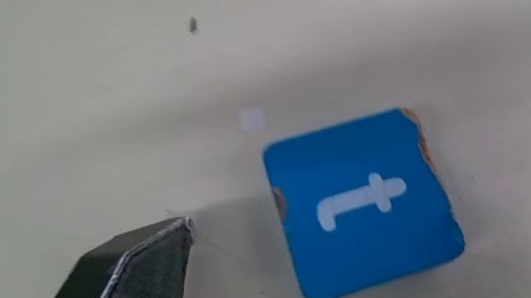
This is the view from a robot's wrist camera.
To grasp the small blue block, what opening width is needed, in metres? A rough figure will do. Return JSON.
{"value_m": 0.03}
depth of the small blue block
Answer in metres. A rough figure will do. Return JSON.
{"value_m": 0.10}
